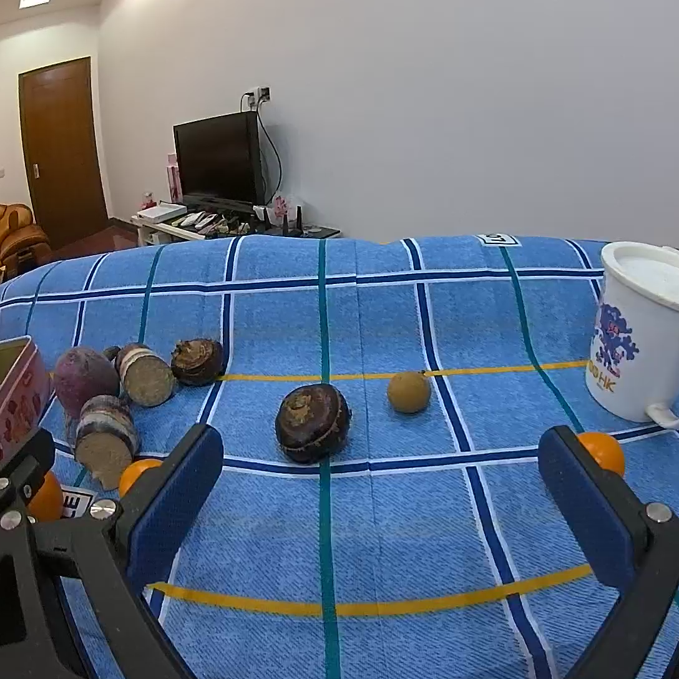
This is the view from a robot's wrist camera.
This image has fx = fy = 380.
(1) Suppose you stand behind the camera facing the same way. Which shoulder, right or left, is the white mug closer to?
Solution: right
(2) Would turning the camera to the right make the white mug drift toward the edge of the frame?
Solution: no
